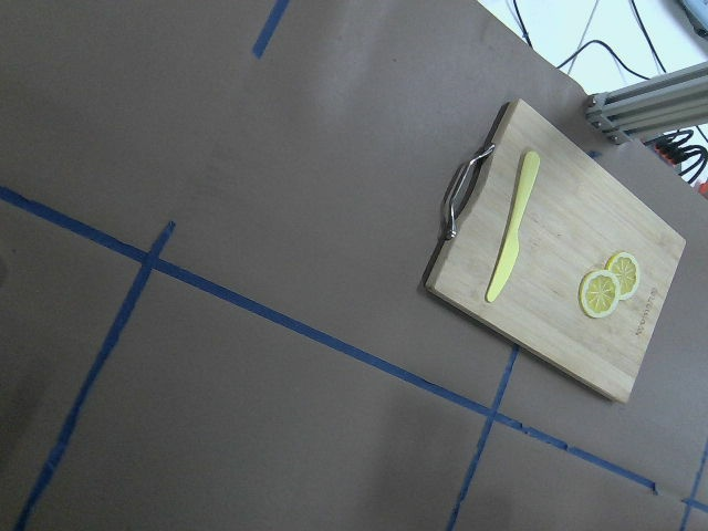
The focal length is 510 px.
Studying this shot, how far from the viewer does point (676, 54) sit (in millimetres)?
836

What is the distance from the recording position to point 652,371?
0.696 m

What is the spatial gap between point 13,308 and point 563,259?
1.812ft

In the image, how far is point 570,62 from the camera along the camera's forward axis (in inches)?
28.73

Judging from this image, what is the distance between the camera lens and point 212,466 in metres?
0.465

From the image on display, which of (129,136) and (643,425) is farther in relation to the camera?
(643,425)

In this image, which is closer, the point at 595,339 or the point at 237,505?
the point at 237,505

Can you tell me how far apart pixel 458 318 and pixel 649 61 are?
575mm

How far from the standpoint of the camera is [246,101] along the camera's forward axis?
466mm

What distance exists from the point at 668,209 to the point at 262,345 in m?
0.579

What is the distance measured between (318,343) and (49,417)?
0.763 ft

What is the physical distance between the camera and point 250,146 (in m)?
0.470

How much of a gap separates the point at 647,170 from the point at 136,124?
622 millimetres

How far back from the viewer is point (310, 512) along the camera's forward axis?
1.651 ft

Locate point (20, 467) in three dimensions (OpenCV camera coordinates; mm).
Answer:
(-264, 157, 404)

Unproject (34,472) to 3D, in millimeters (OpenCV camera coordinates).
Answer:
(-255, 163, 408)

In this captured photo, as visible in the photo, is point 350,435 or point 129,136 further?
point 350,435

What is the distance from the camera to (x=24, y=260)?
40.1 centimetres

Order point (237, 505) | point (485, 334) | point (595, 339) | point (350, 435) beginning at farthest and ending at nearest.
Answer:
point (595, 339) > point (485, 334) > point (350, 435) > point (237, 505)

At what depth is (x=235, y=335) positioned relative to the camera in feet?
1.539

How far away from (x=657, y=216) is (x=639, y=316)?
0.141 metres

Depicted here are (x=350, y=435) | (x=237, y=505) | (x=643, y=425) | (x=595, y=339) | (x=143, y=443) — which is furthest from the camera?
(x=643, y=425)

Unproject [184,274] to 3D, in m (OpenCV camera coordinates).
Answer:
(-0.149, 0.006, 0.450)
